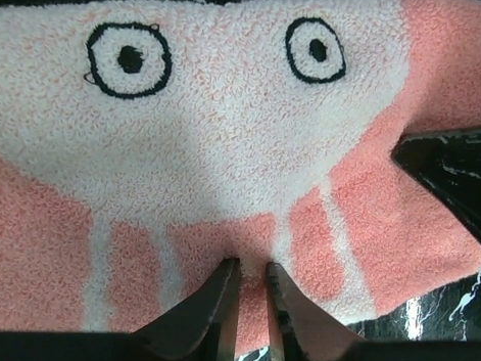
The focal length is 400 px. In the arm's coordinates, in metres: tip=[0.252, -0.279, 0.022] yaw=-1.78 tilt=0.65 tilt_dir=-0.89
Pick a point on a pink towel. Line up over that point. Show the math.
Pink towel: pixel (122, 145)
Spot straight below the gripper: (250, 273)
Error right in the image ~ -0.043 m
Error up in the image ~ 0.052 m
Image right, in the arm's axes = (cos(yaw), sin(yaw)) = (cos(-1.78), sin(-1.78)) = (-0.208, -0.978)
Image up, in the arm's axes = (-sin(yaw), cos(yaw)) = (0.978, -0.208)
Move = error right * image right + error up * image up = -0.043 * (-0.208, -0.978) + 0.052 * (0.978, -0.208) = (0.060, 0.031) m
Target = tip + move = (0.252, -0.279) + (0.060, 0.031) = (0.312, -0.248) m
Length of the move = sqrt(0.060**2 + 0.031**2) = 0.068 m
Already lined up (within 0.02 m)? 0.068 >= 0.02, so no
